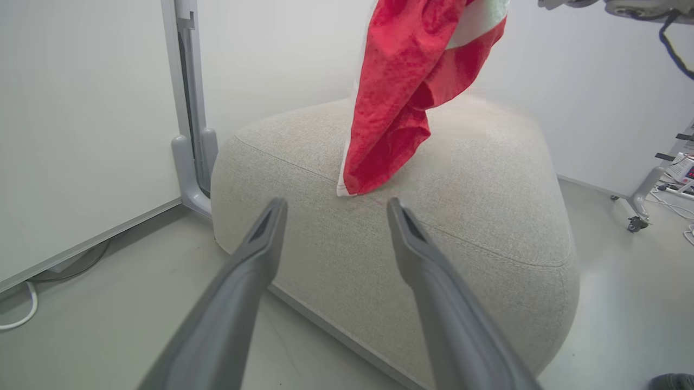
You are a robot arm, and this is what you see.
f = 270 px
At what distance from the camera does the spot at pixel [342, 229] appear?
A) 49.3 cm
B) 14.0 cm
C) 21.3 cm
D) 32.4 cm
D
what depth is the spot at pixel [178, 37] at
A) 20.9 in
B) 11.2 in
A
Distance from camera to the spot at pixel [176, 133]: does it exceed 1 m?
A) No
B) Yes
A
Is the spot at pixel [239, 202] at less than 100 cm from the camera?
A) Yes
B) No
A
